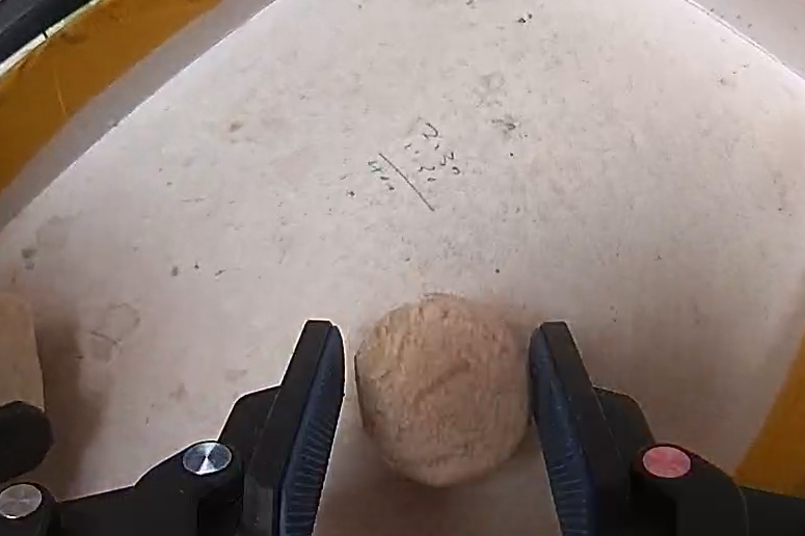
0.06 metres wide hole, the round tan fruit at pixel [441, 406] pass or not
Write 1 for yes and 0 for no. 1
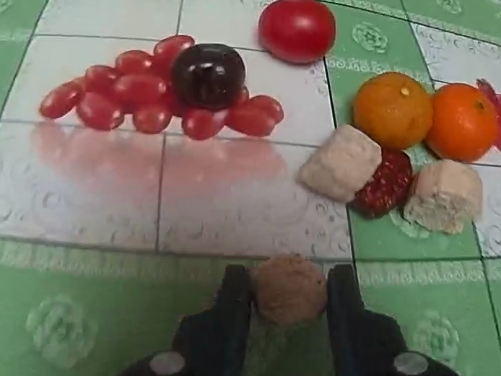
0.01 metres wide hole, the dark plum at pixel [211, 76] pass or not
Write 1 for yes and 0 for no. 0
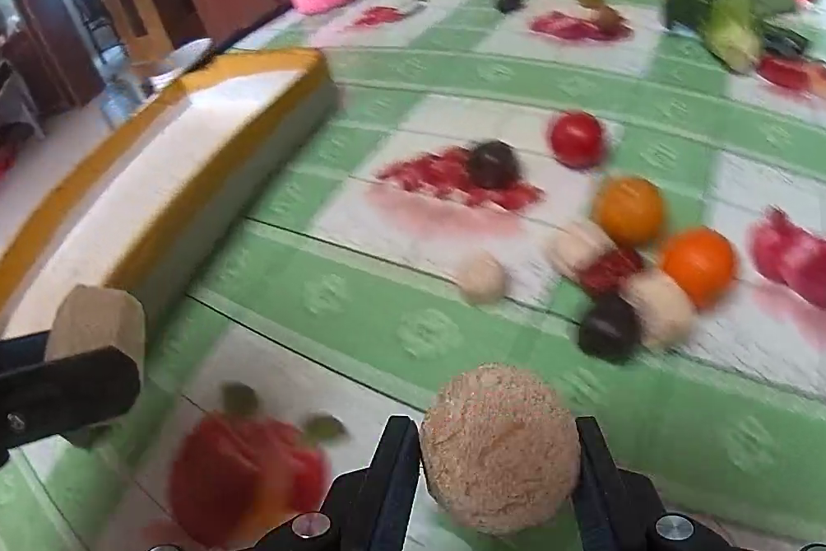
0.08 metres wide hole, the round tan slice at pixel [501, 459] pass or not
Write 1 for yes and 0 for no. 1
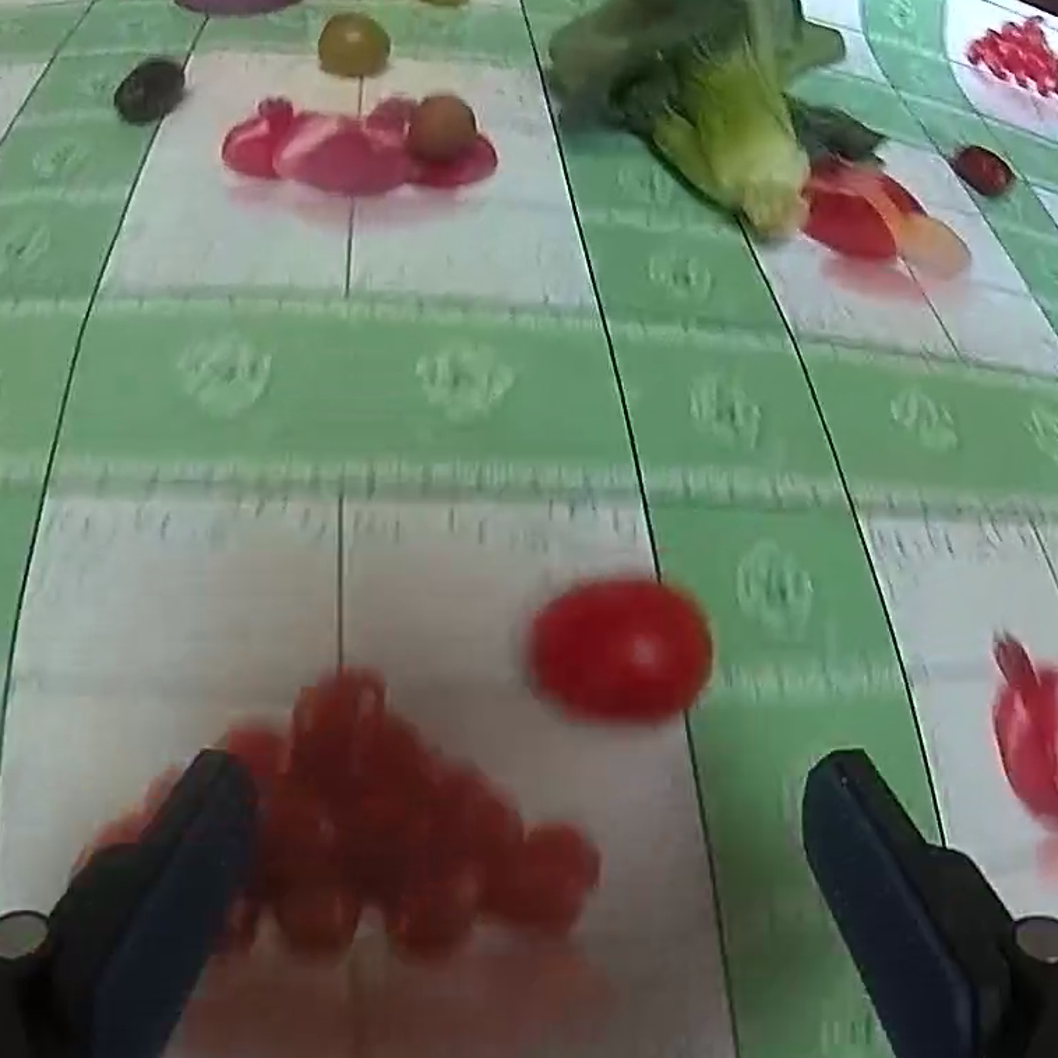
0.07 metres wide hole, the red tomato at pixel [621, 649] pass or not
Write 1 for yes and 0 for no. 1
